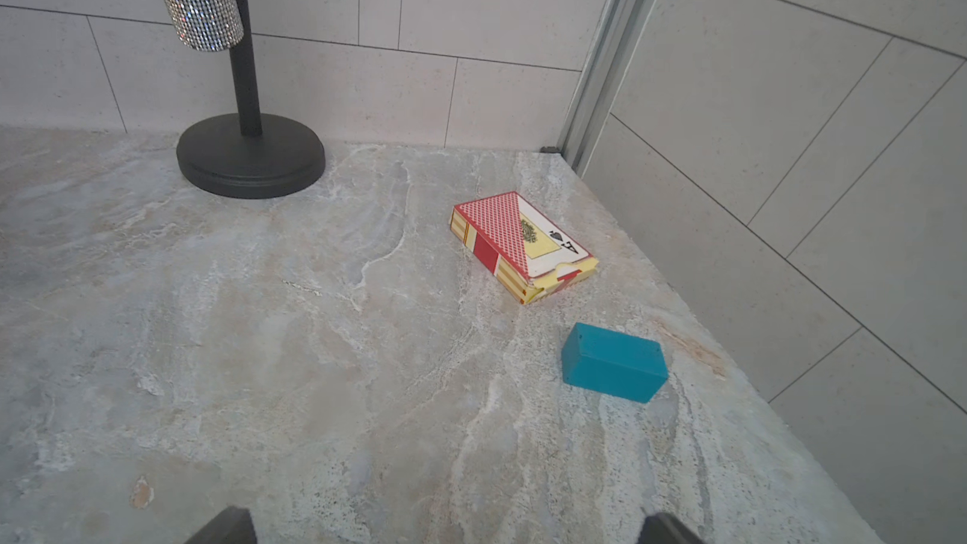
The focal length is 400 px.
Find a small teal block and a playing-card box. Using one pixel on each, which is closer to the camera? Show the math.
Small teal block: pixel (614, 361), depth ≈ 23.4 cm
Playing-card box: pixel (522, 245), depth ≈ 30.9 cm
Depths: 23.4 < 30.9
Closer to the camera: small teal block
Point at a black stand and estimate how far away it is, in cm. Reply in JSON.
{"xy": [249, 154], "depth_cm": 33.9}
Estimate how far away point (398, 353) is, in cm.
24.2
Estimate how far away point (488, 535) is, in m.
0.182
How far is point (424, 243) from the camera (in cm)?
32.1
